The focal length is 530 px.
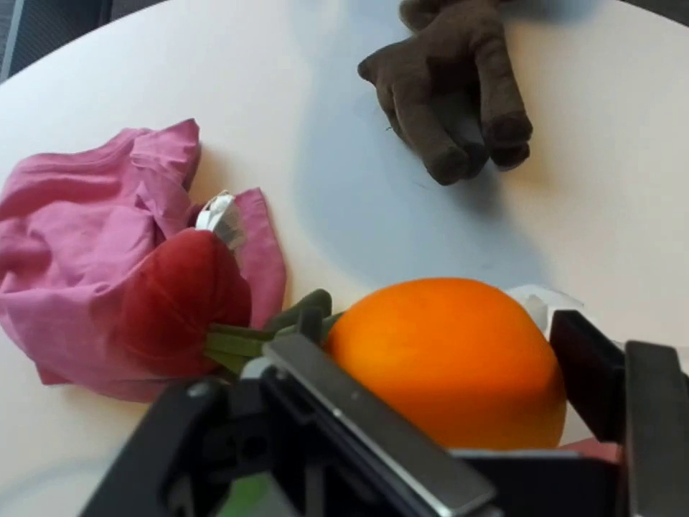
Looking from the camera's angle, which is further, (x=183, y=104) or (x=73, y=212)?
(x=183, y=104)

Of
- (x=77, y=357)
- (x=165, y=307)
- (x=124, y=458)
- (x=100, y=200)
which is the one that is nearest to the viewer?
(x=124, y=458)

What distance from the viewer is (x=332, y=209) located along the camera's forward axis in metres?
0.406

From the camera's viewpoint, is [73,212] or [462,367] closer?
[462,367]

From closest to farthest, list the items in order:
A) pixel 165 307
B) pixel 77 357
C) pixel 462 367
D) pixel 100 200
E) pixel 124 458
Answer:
pixel 124 458 < pixel 462 367 < pixel 165 307 < pixel 77 357 < pixel 100 200

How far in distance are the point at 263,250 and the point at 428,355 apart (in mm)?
280

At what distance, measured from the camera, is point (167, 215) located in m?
0.349

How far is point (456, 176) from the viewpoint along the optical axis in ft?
1.243

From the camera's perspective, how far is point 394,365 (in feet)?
0.412

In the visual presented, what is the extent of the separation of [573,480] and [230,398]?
0.065m

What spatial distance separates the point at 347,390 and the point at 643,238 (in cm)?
37.4

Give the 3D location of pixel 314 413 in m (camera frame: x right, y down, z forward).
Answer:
(-0.006, 0.030, 0.102)

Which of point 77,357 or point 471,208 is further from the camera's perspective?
point 471,208

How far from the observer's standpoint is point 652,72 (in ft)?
1.429

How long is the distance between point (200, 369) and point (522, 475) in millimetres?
245

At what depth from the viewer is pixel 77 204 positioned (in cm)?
37.5

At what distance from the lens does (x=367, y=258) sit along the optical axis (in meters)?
0.396

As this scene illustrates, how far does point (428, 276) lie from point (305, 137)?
0.148 meters

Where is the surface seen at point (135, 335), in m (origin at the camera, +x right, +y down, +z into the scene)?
(-0.108, 0.040, 0.271)

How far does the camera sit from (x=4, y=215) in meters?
0.360

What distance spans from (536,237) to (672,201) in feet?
0.363

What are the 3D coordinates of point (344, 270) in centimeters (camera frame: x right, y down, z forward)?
(0.0, 0.9, 39.4)

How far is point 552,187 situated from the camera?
0.410 metres
